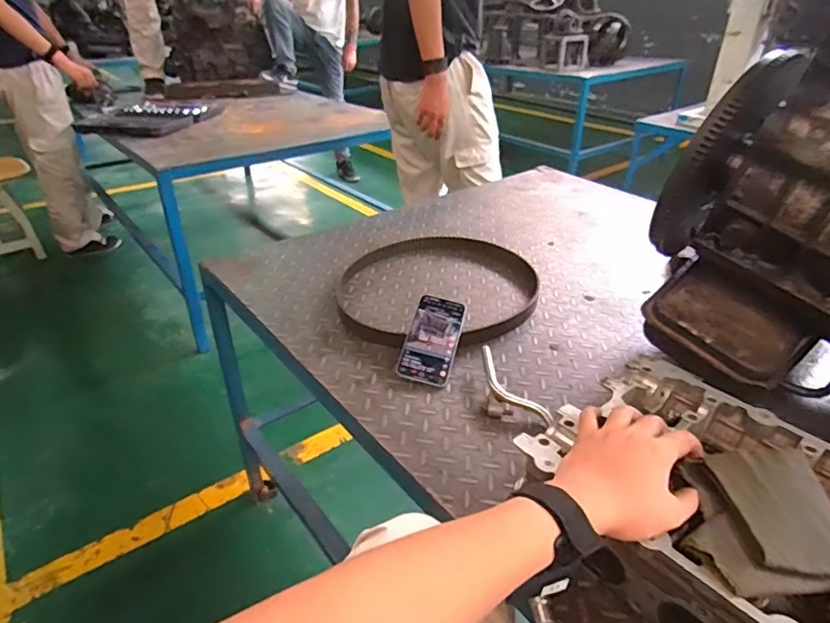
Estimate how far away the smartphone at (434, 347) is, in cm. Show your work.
Edge pixels: (444, 299), (419, 383)
Actual size across the line of sight ≈ 13.7 cm
Apparent size = sqrt((444 - 419)^2 + (383 - 299)^2) = 88 px
Focal length ≈ 530 px
Distance from the camera = focal length * actual size / apparent size = 530 * 13.7 / 88 = 82.5 cm
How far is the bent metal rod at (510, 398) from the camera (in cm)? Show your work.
Edge pixels: (481, 348), (552, 425)
Actual size across the line of sight ≈ 14.9 cm
Apparent size = sqrt((552 - 481)^2 + (425 - 348)^2) = 105 px
Distance from the camera = focal length * actual size / apparent size = 530 * 14.9 / 105 = 75.2 cm
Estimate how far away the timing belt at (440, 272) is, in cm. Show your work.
Edge pixels: (336, 290), (539, 290)
Actual size across the line of sight ≈ 39.3 cm
Apparent size = 539 - 336 = 203 px
Distance from the camera = focal length * actual size / apparent size = 530 * 39.3 / 203 = 102.6 cm
